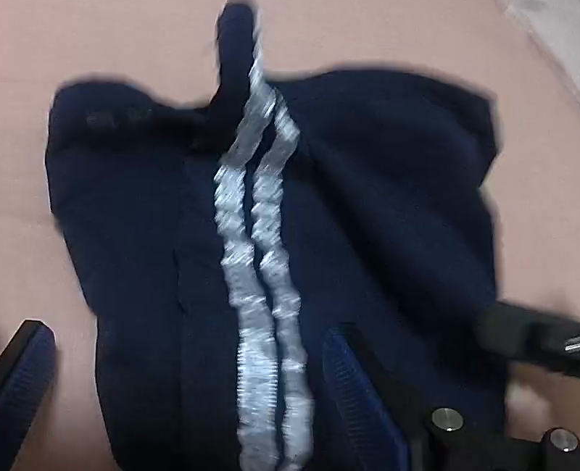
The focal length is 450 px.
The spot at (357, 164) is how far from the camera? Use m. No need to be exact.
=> roughly 0.19 m
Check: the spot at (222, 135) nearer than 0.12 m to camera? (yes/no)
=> no
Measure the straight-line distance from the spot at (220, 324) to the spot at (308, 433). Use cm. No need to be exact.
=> roughly 5 cm
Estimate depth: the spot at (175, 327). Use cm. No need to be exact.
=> roughly 14 cm
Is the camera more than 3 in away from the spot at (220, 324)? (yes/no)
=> yes
